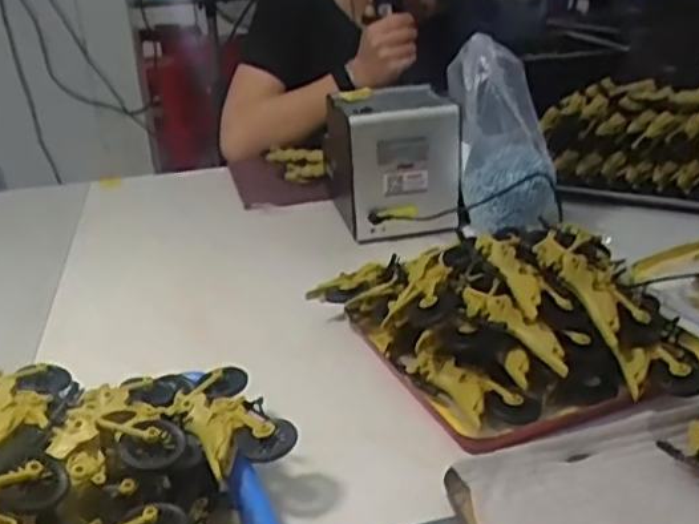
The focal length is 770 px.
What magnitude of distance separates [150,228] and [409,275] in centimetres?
38.2

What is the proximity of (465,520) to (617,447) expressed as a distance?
0.413 ft

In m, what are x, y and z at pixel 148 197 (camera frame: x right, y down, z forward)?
(-0.261, -0.084, 1.004)

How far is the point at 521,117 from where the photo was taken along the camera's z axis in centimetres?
80.4

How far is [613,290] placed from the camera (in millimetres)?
597

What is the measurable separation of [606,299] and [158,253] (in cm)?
49.7

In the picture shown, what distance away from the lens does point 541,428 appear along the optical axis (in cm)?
54.2

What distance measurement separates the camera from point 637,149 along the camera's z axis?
0.94 m

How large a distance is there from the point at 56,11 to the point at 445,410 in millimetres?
1800

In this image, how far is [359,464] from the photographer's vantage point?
53.3 centimetres

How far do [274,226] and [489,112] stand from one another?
0.28 metres

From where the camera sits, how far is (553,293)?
0.59 meters

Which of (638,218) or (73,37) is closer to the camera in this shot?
(638,218)

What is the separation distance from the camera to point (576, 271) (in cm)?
59.6

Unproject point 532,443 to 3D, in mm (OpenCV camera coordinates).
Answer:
(125, 124, 520)

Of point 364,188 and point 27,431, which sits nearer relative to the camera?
point 27,431

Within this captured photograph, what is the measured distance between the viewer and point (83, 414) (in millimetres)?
441

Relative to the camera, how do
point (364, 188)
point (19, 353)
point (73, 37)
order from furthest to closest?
point (73, 37), point (364, 188), point (19, 353)

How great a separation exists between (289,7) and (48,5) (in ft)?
3.81

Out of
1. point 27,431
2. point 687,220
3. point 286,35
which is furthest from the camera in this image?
point 286,35

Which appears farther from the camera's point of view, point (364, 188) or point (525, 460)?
point (364, 188)

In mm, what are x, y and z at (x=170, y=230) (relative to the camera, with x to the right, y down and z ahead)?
(-209, -36, 905)

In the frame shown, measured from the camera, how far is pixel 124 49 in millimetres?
2075
